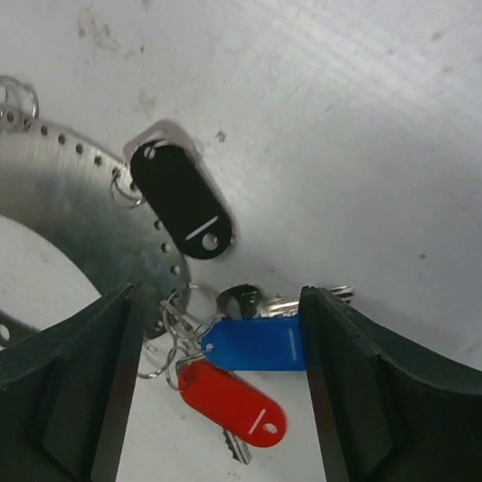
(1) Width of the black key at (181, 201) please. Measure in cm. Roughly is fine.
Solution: 2 cm
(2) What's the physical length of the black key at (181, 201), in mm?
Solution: 50 mm
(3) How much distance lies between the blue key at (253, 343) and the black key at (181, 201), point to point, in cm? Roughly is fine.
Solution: 6 cm
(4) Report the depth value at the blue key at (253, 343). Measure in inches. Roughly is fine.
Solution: 7 in
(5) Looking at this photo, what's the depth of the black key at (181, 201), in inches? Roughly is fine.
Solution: 6 in
